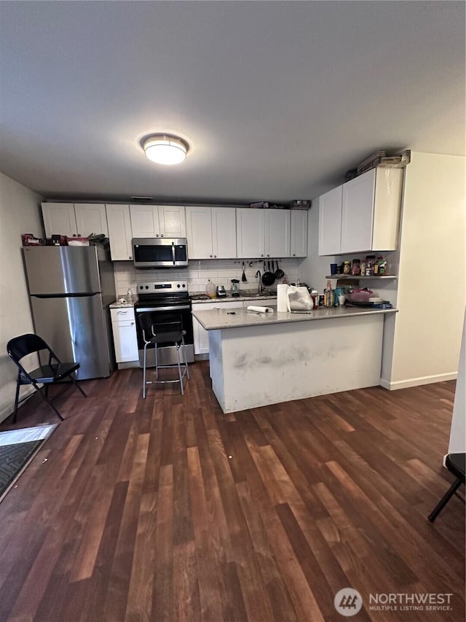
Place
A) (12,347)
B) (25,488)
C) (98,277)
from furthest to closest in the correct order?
(98,277) > (12,347) > (25,488)

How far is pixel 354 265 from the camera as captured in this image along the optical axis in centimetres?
284

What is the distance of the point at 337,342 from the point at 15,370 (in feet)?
11.0

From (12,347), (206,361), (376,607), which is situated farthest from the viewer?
(206,361)

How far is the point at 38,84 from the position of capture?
1366 mm

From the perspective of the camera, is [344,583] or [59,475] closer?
[344,583]

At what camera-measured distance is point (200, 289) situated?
13.3ft

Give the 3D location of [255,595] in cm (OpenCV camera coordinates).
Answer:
(9, 116, 99)

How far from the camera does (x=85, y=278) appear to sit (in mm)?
2969

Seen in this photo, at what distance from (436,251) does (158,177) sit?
10.2 ft

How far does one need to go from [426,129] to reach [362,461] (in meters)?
2.60

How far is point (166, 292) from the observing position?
3857 millimetres

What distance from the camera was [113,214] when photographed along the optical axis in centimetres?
339

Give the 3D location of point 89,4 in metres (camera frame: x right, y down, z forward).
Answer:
(-0.57, -1.21, 0.96)

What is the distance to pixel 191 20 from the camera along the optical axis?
3.38ft

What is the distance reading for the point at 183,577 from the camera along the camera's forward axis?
106cm

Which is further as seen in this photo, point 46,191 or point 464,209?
point 46,191

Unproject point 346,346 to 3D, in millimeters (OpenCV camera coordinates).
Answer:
(1209, 381, 2582)

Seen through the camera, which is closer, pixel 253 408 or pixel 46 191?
pixel 253 408

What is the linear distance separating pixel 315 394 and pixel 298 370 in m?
0.35

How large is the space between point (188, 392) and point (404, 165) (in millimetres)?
3135

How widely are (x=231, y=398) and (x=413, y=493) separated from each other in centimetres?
139

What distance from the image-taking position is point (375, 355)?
271 centimetres
